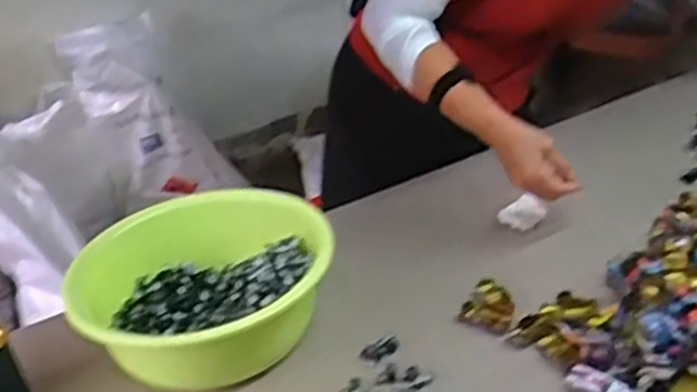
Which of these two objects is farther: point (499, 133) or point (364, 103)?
point (364, 103)

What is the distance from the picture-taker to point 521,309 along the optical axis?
116.4cm

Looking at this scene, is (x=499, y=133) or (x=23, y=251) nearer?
(x=499, y=133)

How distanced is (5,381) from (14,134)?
1.461 metres

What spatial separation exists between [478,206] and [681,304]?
38.9 centimetres

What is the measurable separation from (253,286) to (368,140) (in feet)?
1.400

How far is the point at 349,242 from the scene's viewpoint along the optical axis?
1380mm

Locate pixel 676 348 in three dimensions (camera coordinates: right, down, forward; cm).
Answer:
(36.1, 16.8, 88.0)

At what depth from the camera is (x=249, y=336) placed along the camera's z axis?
2.981 ft

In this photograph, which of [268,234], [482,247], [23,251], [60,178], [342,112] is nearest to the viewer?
[268,234]

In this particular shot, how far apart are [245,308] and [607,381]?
44.5 cm

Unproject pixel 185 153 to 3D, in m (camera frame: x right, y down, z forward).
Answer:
(-0.498, -0.130, 2.392)

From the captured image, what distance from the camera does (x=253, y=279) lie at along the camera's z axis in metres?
1.018

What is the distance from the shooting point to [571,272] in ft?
3.602

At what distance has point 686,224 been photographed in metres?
1.027

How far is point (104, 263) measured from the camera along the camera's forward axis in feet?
3.407

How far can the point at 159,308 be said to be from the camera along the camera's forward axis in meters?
1.009

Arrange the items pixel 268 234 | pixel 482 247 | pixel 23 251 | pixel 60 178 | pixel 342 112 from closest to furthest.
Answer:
1. pixel 268 234
2. pixel 482 247
3. pixel 342 112
4. pixel 23 251
5. pixel 60 178

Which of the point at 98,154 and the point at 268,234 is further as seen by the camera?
the point at 98,154

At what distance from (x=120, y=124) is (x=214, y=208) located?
133.6 cm

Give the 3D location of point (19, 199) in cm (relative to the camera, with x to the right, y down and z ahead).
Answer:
(-88.6, 1.0, 209.1)

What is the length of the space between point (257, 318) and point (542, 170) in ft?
1.464

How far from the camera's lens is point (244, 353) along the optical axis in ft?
2.967
